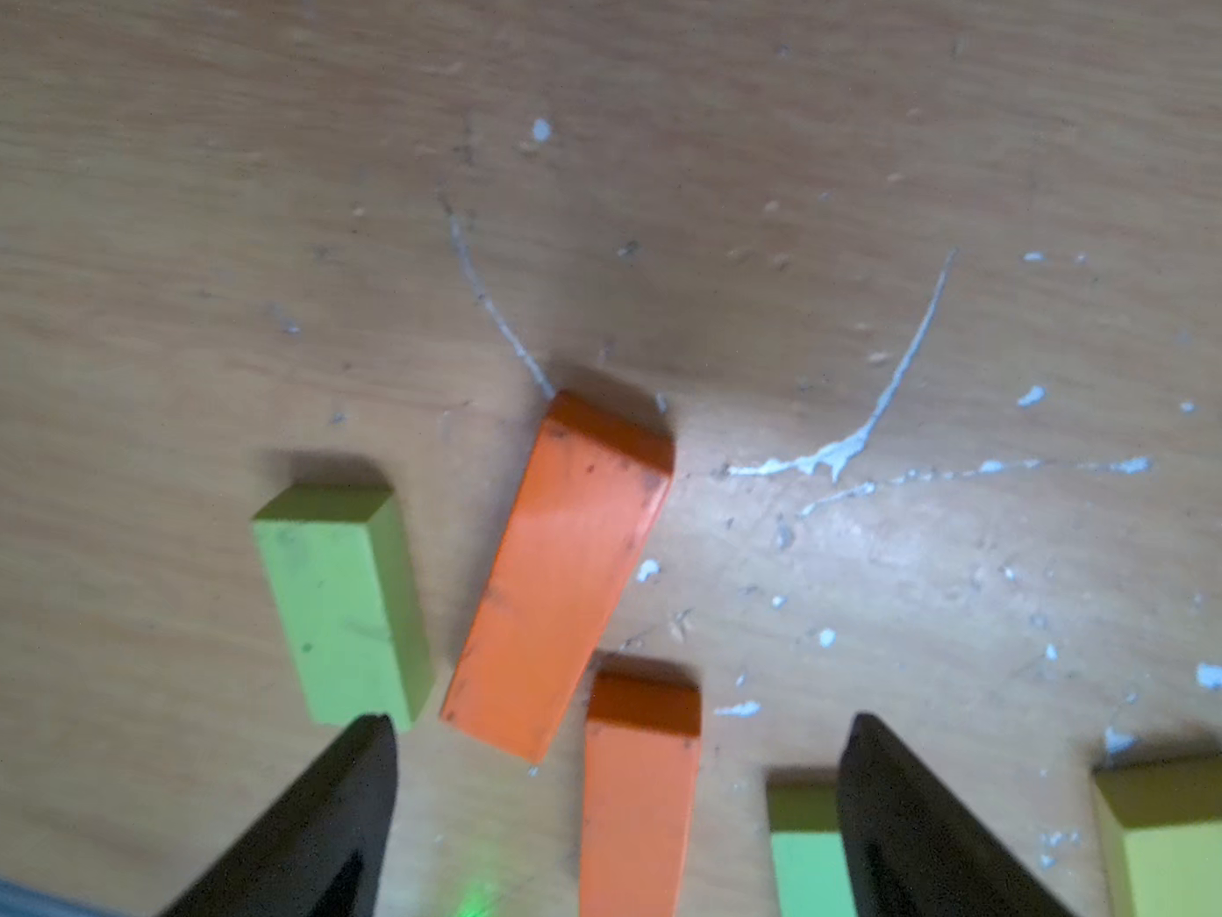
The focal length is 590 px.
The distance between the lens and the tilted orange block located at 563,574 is 0.130 m.
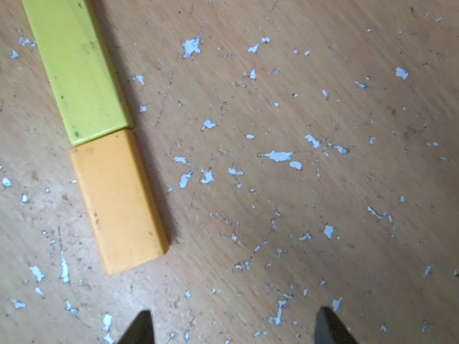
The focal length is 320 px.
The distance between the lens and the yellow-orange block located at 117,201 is 0.154 m.
